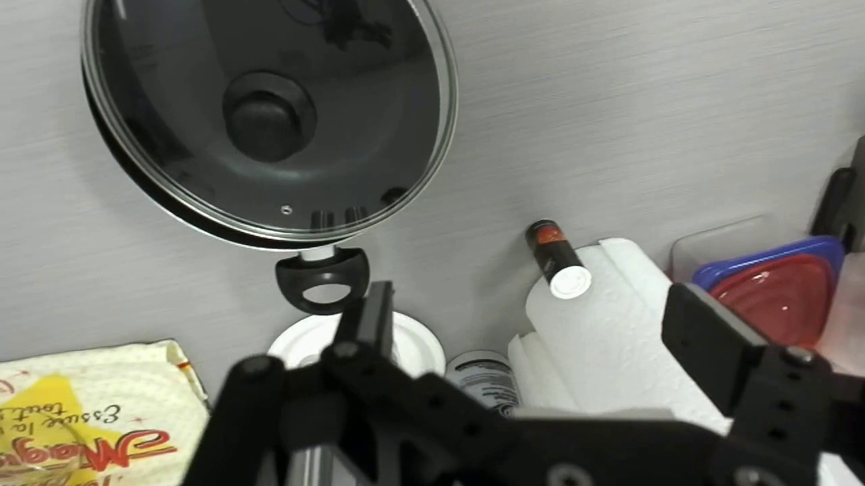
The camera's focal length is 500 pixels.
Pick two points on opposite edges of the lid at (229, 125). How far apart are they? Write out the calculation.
Actual span ~ 25.3 cm
Edge pixels: (96, 125), (454, 125)
Apparent span = 454 - 96 = 358 px
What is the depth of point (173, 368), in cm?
60.0
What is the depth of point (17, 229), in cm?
49.0
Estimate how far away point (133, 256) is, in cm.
52.1
